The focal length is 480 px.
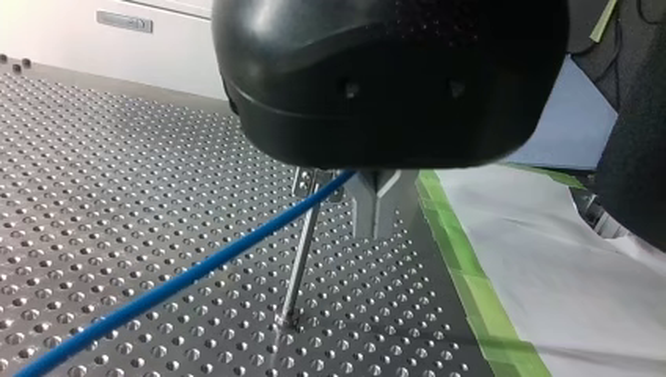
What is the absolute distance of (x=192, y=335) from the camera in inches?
12.31

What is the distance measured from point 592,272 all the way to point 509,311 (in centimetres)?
19.3

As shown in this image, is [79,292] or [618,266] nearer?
[79,292]

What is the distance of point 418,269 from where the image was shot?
0.448 metres

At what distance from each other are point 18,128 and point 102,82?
193 millimetres

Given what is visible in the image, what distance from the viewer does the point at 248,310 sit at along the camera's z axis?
1.133 feet

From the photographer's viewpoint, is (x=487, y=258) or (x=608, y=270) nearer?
(x=487, y=258)

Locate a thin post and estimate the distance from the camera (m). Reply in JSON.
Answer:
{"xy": [300, 252], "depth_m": 0.317}

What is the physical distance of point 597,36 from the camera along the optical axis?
3.594 feet

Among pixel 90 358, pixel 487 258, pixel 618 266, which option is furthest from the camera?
pixel 618 266

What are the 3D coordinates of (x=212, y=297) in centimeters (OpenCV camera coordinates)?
(-9.1, 6.8, 34.7)

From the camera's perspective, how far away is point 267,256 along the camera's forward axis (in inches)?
15.99

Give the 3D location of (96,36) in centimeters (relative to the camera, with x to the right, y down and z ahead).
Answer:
(-53.5, -36.9, 106.0)

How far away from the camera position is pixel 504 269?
0.497 m

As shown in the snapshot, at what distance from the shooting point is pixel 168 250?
381 millimetres

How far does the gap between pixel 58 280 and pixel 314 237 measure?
21.0 cm

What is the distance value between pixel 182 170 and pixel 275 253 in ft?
0.529

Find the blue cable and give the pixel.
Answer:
[197,275]

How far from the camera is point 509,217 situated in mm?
625
